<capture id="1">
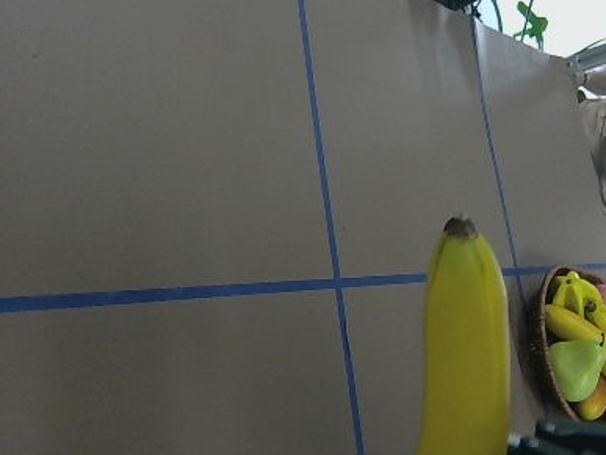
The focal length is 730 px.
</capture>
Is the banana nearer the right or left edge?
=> right
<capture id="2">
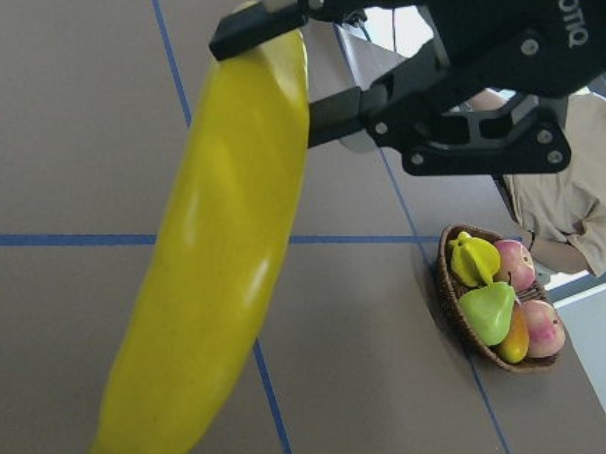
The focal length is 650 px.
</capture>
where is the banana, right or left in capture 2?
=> left
